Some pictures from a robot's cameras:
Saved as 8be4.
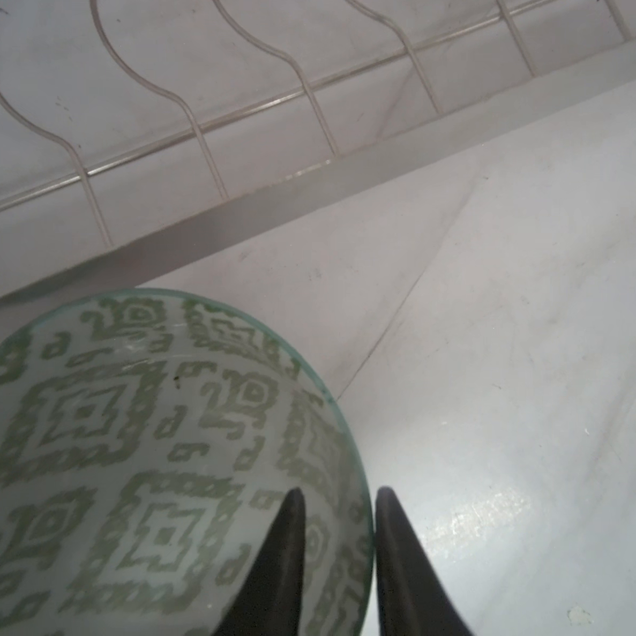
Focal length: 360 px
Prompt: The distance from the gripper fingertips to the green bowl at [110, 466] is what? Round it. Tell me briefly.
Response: Approximately 3 inches.

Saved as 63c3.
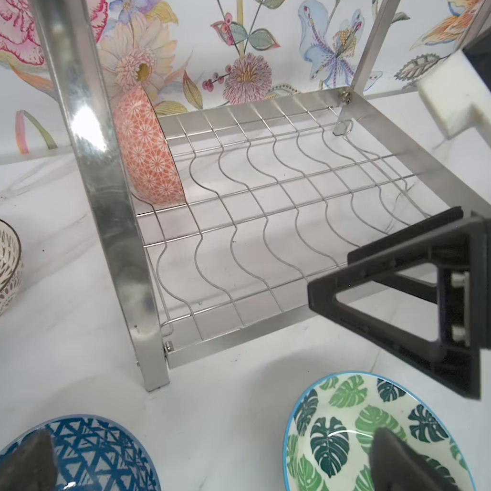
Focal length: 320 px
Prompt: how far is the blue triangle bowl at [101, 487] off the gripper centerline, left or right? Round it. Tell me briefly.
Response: My estimate is 3 inches left.

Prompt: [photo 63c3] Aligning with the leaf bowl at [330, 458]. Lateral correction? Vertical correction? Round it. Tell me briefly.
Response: 4 inches right and 6 inches down.

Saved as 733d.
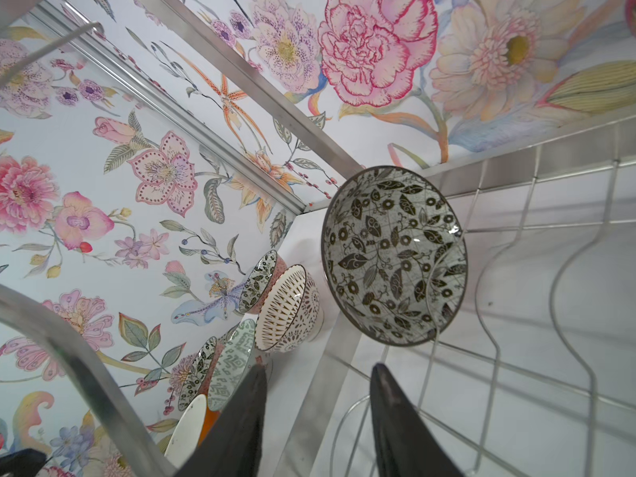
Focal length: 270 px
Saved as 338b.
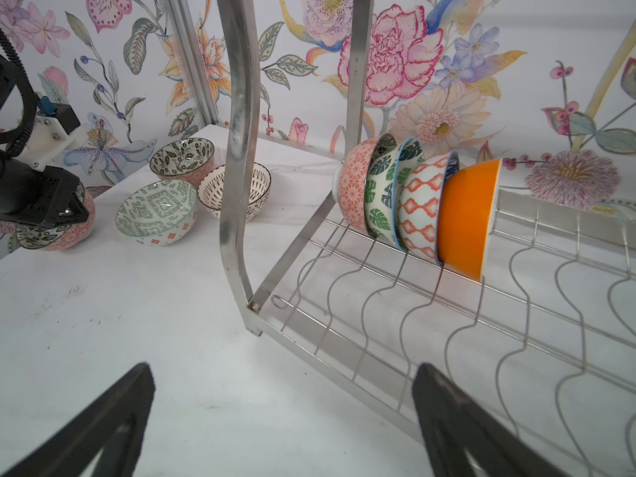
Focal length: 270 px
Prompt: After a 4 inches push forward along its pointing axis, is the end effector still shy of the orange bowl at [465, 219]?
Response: Yes

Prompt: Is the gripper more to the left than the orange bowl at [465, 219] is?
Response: Yes

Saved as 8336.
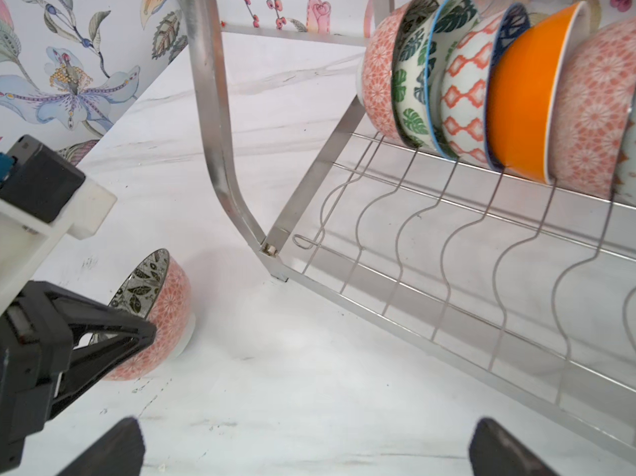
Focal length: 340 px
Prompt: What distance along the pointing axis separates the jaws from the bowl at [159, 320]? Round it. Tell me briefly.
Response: That'd be 6 inches.

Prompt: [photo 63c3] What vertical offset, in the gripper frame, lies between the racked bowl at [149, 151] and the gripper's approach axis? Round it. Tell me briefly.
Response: The racked bowl at [149, 151] is 2 inches up.

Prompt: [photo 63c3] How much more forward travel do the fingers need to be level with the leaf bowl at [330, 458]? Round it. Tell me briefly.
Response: About 4 inches, forward only.

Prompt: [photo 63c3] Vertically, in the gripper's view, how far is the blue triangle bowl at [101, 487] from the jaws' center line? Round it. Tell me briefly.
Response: Roughly 6 inches down.

